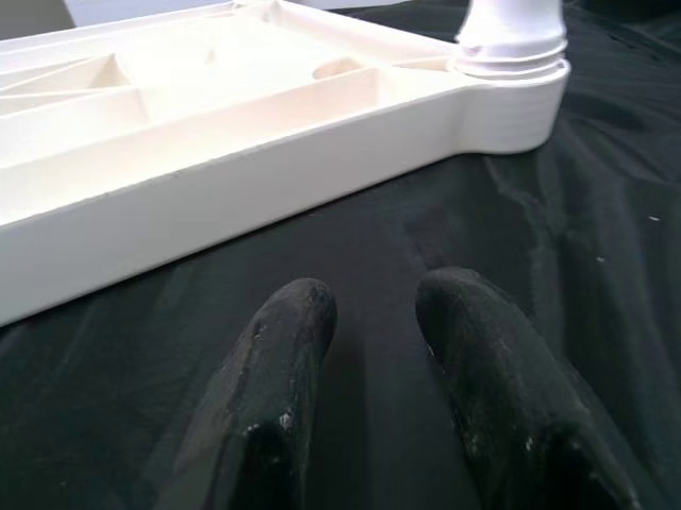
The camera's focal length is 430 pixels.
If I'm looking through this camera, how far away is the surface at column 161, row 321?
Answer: Around 13.9cm
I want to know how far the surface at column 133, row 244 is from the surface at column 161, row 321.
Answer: Around 2.6cm
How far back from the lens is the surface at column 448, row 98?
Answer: Around 16.7cm
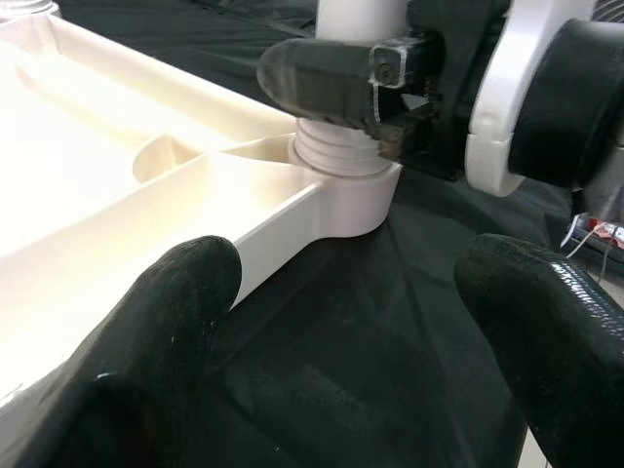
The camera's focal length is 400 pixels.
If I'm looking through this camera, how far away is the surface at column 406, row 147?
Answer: Around 12.3cm
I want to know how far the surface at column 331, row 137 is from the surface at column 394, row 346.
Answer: Around 9.1cm
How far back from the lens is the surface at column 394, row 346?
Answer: Around 16.6cm
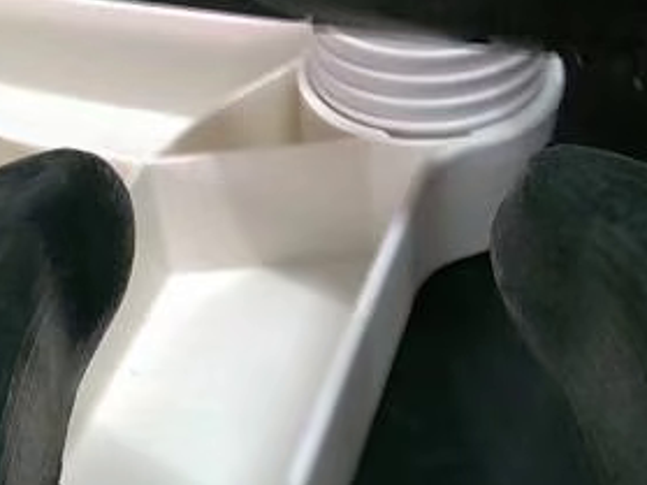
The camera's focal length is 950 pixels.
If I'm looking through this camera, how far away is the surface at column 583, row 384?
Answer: Around 8.7cm
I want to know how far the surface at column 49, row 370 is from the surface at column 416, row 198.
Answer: Around 11.1cm
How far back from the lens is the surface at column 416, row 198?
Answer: Around 17.8cm
